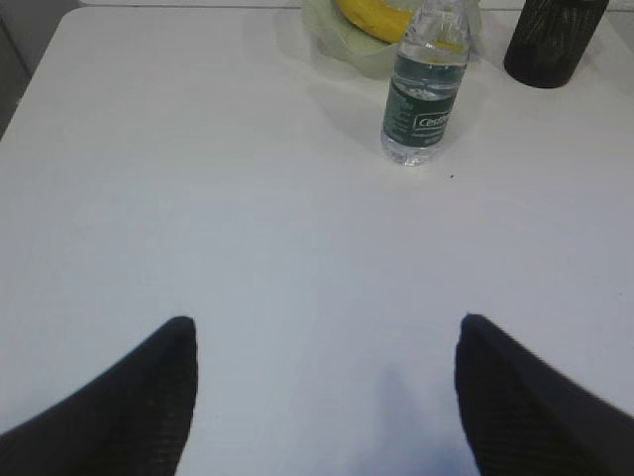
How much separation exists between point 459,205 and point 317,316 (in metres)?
0.173

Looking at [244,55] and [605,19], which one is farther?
[605,19]

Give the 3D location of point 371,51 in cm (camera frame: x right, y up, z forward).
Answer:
(6.7, 20.6, 59.3)

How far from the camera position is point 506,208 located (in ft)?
1.465

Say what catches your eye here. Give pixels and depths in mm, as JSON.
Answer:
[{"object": "white table", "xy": [199, 198], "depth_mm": 441}]

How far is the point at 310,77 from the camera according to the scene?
56.0 cm

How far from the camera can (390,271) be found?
1.311 ft

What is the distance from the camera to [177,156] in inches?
18.66

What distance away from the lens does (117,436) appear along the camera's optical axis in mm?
78

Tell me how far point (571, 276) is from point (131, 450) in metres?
0.399

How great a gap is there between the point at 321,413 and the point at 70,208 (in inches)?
10.92

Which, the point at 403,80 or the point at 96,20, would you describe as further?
the point at 96,20

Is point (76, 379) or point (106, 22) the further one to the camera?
point (106, 22)

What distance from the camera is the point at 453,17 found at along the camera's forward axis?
1.221 feet

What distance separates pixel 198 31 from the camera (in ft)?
2.000

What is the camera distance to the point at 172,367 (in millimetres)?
103

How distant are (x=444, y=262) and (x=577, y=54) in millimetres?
303

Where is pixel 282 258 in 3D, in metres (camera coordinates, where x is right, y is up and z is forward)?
(-0.028, -0.030, 0.404)
